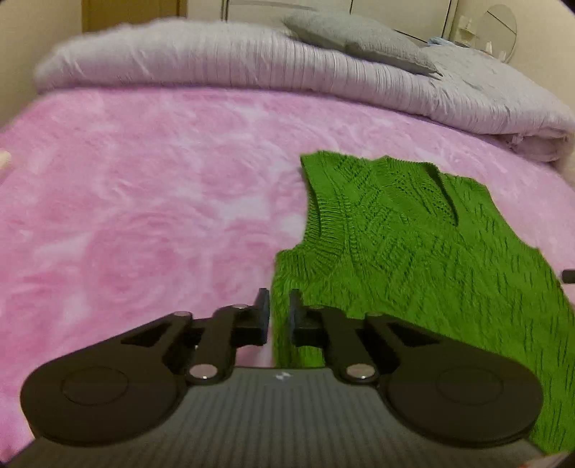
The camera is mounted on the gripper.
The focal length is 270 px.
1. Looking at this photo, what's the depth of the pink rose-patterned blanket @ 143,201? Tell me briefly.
Close to 241 mm.
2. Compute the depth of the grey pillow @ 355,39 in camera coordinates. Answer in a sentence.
It's 476 mm away.
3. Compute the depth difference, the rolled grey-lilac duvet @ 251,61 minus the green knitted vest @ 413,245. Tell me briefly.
By about 209 mm.
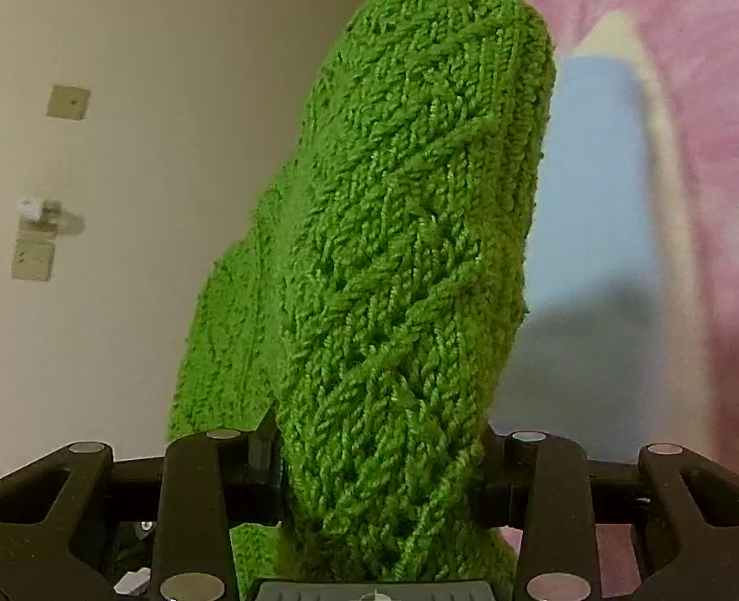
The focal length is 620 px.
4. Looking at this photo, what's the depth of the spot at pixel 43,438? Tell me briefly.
Close to 1058 mm.
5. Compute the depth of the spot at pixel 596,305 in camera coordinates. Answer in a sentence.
It's 381 mm away.
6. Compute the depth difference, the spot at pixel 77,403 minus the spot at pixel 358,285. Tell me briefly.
By about 996 mm.
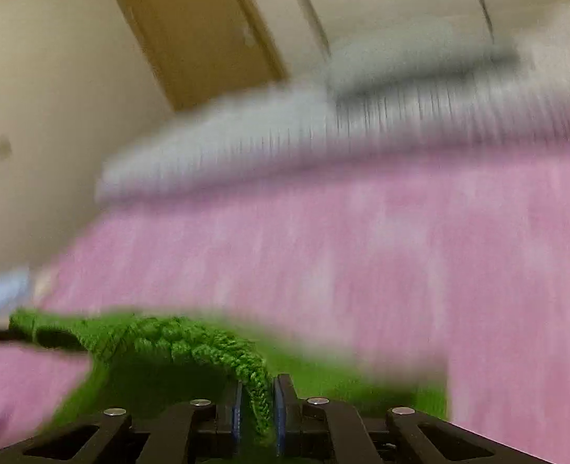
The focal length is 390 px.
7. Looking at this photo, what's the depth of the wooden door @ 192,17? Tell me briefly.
Close to 1937 mm.
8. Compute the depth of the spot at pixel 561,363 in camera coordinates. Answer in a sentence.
It's 205 mm away.
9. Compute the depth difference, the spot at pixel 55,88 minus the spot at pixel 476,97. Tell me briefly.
By about 1197 mm.
